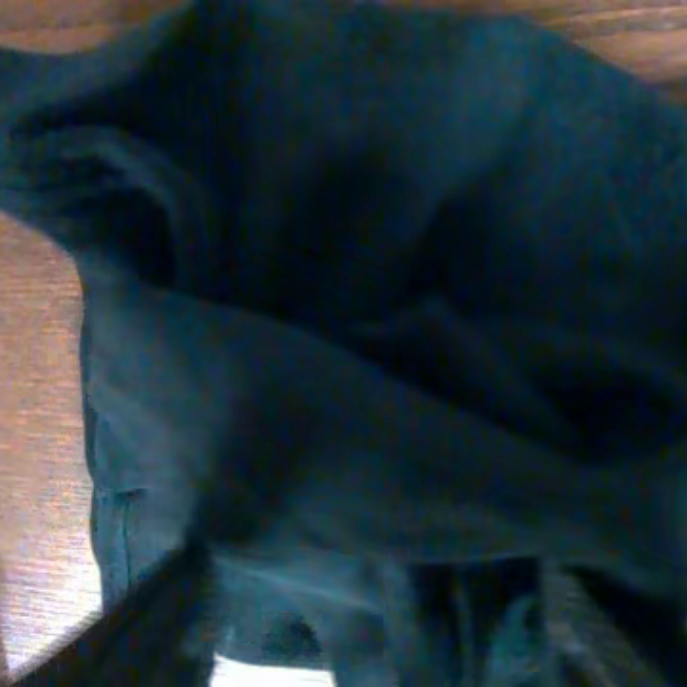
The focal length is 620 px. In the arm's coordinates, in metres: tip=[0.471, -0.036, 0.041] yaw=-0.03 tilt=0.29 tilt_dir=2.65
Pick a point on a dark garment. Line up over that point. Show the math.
Dark garment: at (529, 327)
Going straight down, the gripper lands at: (425, 455)
Error right in the image ≈ 0.018 m
Error up in the image ≈ 0.030 m
Image right, in the arm's axes = (cos(yaw), sin(yaw)) = (cos(-0.03), sin(-0.03)) = (1.000, -0.030)
Image up, in the arm's axes = (-sin(yaw), cos(yaw)) = (0.030, 1.000)
Move = error right × image right + error up × image up = 0.018 × (1.000, -0.030) + 0.030 × (0.030, 1.000) = (0.019, 0.029) m
Target = tip + move = (0.471, -0.036) + (0.019, 0.029) = (0.490, -0.007) m
Length of the move = √(0.019² + 0.029²) = 0.035 m
Lined up already (within 0.02 m)? 0.035 ≥ 0.02, so no
